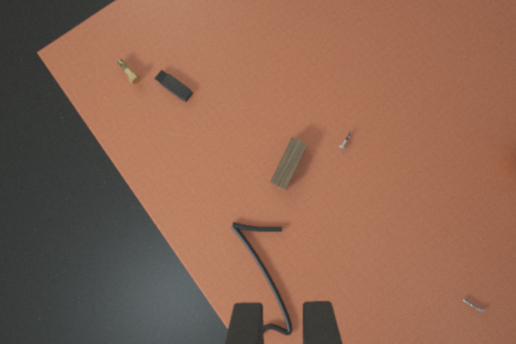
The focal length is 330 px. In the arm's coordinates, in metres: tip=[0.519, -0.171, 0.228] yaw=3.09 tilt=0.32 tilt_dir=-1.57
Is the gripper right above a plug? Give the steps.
Plug: pixel (173, 85)
Going straight down, the gripper lands at: (286, 246)
Error right in the picture: about -0.136 m
Error up in the picture: about 0.199 m
Picture right, in the arm's axes = (cos(yaw), sin(yaw)) = (cos(3.09), sin(3.09)) = (-0.999, 0.052)
Picture up, in the arm's axes = (-sin(yaw), cos(yaw)) = (-0.052, -0.999)
Move = error right * picture right + error up * picture up = -0.136 * (-0.999, 0.052) + 0.199 * (-0.052, -0.999) = (0.126, -0.206) m
New position = tip + move = (0.519, -0.171) + (0.126, -0.206) = (0.645, -0.377) m
Distance to move = sqrt(0.126^2 + (-0.206)^2) = 0.241 m
Lined up (within 0.02 m)? 0.241 >= 0.02, so no
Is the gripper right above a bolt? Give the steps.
Bolt: pixel (345, 141)
Going straight down, the gripper lands at: (286, 246)
Error right in the picture: about 0.074 m
Error up in the picture: about 0.125 m
Picture right, in the arm's axes = (cos(yaw), sin(yaw)) = (cos(3.09), sin(3.09)) = (-0.999, 0.052)
Picture up, in the arm's axes = (-sin(yaw), cos(yaw)) = (-0.052, -0.999)
Move = error right * picture right + error up * picture up = 0.074 * (-0.999, 0.052) + 0.125 * (-0.052, -0.999) = (-0.080, -0.121) m
New position = tip + move = (0.519, -0.171) + (-0.080, -0.121) = (0.439, -0.292) m
Distance to move = sqrt((-0.080)^2 + (-0.121)^2) = 0.145 m
Lined up (within 0.02 m)? 0.145 >= 0.02, so no
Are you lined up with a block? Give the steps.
Block: pixel (288, 163)
Going straight down, the gripper lands at: (286, 246)
Error right in the picture: about 0.004 m
Error up in the picture: about 0.097 m
Picture right, in the arm's axes = (cos(yaw), sin(yaw)) = (cos(3.09), sin(3.09)) = (-0.999, 0.052)
Picture up, in the arm's axes = (-sin(yaw), cos(yaw)) = (-0.052, -0.999)
Move = error right * picture right + error up * picture up = 0.004 * (-0.999, 0.052) + 0.097 * (-0.052, -0.999) = (-0.009, -0.097) m
New position = tip + move = (0.519, -0.171) + (-0.009, -0.097) = (0.510, -0.268) m
Distance to move = sqrt((-0.009)^2 + (-0.097)^2) = 0.097 m
Lined up (within 0.02 m)? 0.097 >= 0.02, so no
